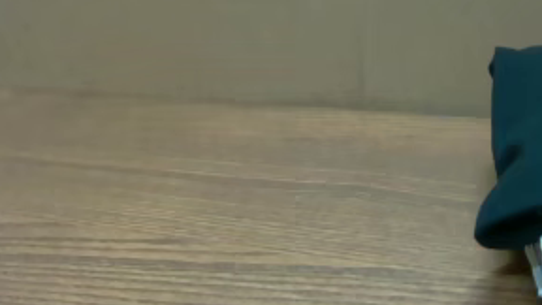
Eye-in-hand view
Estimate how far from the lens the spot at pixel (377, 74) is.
About 24.6 inches from the camera.
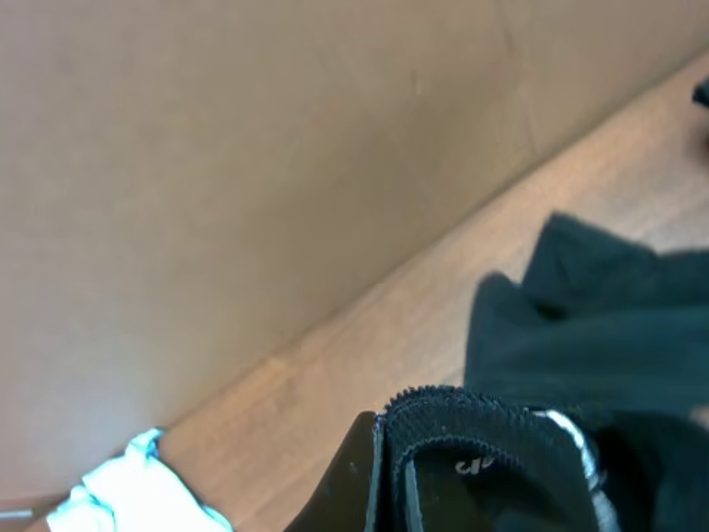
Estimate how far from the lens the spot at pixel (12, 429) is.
About 21.6 inches from the camera.
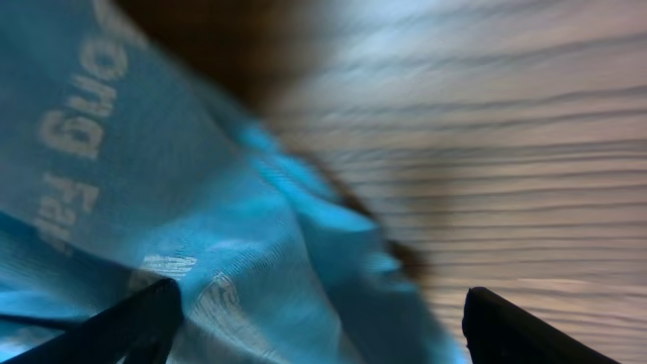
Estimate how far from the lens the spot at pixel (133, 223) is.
About 3.7 inches from the camera.
